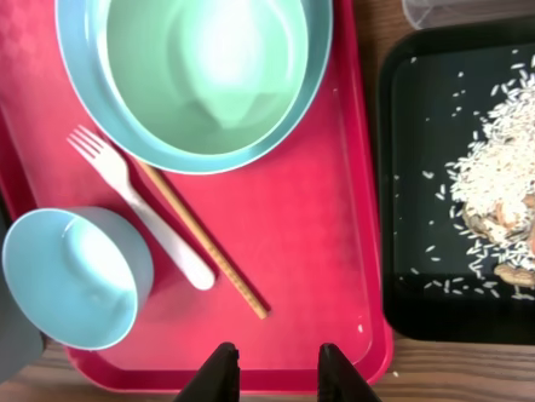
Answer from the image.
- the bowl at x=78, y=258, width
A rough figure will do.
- 12 centimeters
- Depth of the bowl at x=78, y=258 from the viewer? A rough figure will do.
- 35 centimeters
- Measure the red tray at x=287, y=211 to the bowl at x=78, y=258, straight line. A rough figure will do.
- 20 centimeters
